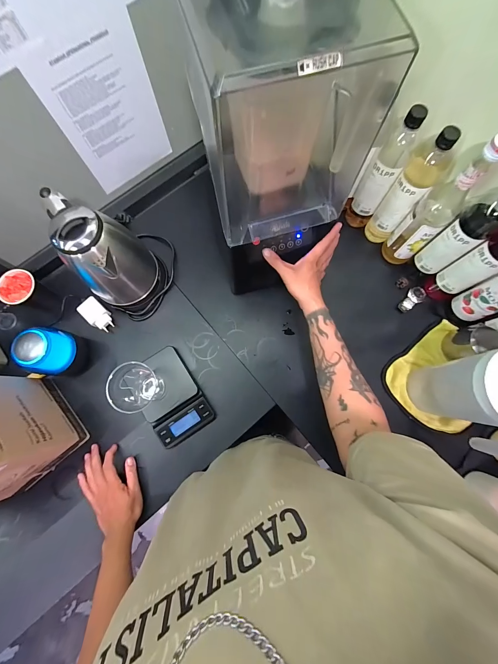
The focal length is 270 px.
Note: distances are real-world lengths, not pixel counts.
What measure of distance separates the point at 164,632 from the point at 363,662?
0.140 metres

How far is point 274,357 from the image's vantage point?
64.4 cm

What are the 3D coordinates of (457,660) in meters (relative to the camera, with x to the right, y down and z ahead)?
(0.105, 0.165, 0.137)

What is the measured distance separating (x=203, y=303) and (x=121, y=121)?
438 millimetres

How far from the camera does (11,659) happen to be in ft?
4.072

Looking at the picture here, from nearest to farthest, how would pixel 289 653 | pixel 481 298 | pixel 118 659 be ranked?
pixel 289 653 < pixel 118 659 < pixel 481 298

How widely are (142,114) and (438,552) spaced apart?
86.0cm

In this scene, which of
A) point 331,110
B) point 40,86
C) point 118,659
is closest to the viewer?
point 118,659

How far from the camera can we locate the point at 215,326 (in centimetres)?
65.7

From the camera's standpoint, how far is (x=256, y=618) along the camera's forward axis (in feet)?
0.581

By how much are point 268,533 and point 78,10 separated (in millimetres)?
775

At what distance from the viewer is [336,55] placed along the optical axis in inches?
9.85

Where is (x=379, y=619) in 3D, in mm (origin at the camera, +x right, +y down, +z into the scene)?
(76, 168, 159)

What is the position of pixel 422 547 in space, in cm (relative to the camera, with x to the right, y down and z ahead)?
(11.8, 14.7, 18.5)

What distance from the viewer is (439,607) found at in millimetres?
155

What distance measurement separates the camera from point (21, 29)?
41.2 centimetres

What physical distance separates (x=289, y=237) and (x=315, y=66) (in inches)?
11.79

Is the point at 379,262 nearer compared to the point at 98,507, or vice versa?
the point at 98,507

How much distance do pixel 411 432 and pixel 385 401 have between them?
0.082m

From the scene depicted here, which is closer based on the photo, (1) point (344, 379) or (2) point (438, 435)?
(1) point (344, 379)

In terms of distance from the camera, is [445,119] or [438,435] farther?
[438,435]

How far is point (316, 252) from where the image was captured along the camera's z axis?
1.680 feet

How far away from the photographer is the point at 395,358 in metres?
0.639
